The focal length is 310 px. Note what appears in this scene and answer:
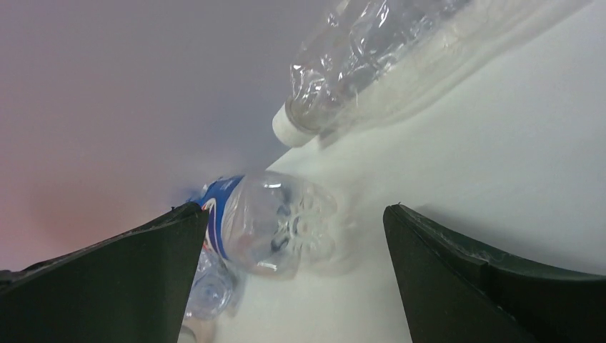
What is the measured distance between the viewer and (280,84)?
21.5 centimetres

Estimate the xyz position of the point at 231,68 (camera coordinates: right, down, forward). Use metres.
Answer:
(-0.045, -0.066, 0.201)

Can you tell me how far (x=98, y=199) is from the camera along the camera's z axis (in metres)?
0.349

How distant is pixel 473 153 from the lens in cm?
13.5

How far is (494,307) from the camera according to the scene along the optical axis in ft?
0.222

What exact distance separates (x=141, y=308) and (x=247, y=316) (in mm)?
169

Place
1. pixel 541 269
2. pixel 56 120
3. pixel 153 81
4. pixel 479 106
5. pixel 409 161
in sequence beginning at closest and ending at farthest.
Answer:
pixel 541 269
pixel 479 106
pixel 409 161
pixel 153 81
pixel 56 120

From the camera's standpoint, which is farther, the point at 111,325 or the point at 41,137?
the point at 41,137

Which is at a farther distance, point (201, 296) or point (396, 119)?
point (201, 296)

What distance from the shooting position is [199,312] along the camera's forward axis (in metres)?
0.262

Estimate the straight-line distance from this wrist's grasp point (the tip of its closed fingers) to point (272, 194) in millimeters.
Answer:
39

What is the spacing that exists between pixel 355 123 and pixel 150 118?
0.511 ft

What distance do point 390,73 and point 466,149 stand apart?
2.24 inches

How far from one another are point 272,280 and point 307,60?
154 millimetres

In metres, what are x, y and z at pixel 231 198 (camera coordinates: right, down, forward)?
(-0.045, 0.018, 0.203)

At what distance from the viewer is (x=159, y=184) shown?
32.5cm

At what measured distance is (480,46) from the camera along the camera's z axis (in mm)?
142

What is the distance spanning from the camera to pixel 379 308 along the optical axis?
15.2cm

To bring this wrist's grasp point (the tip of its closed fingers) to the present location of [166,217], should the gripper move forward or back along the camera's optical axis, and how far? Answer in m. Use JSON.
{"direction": "back", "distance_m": 0.031}

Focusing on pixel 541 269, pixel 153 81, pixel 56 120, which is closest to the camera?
pixel 541 269

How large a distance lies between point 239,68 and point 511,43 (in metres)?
0.148

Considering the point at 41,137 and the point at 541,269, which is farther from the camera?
the point at 41,137

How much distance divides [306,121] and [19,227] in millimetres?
434

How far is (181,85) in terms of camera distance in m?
0.211

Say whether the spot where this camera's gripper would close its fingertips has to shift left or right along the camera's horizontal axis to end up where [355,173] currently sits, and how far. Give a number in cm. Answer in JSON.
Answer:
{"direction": "right", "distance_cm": 3.6}

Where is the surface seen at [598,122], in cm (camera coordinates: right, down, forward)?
(10.1, -1.7, 10.4)

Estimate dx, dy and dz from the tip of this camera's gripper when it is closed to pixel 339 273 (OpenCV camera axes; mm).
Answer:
(25, 41, 29)
